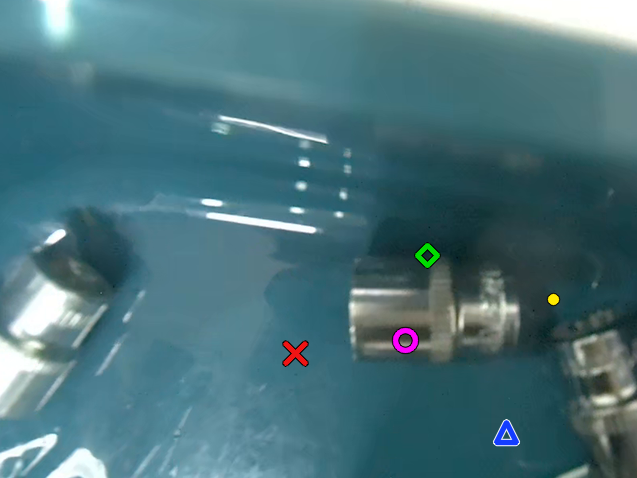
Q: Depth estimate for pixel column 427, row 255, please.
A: 8.7 cm
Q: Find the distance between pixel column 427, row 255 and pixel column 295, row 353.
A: 2.9 cm
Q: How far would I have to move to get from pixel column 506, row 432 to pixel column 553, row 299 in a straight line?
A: 2.4 cm
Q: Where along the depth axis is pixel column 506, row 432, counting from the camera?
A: 9.0 cm
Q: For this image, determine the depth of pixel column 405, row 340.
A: 7.9 cm
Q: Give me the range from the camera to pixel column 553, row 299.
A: 8.4 cm
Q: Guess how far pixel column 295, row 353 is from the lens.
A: 9.6 cm
